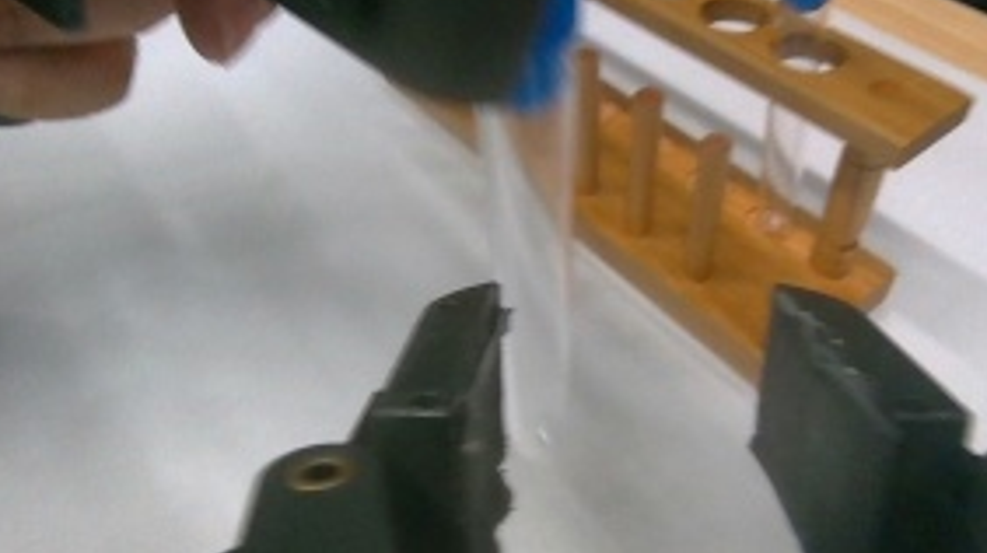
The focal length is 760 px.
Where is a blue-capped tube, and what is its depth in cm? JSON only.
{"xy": [526, 124], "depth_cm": 10.8}
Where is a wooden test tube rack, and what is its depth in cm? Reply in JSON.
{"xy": [670, 204], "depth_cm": 29.0}
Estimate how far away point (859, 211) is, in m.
0.24
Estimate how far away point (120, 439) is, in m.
0.24
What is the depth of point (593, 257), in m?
0.29
